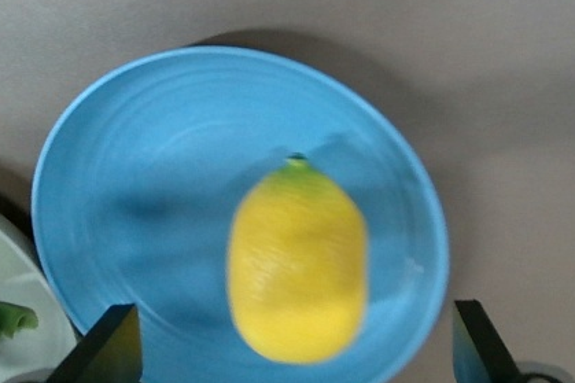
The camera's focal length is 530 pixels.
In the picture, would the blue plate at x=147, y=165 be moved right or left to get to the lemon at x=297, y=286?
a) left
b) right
b
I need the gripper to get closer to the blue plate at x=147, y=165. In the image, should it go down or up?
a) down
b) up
b
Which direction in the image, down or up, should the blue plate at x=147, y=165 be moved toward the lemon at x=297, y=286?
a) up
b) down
b
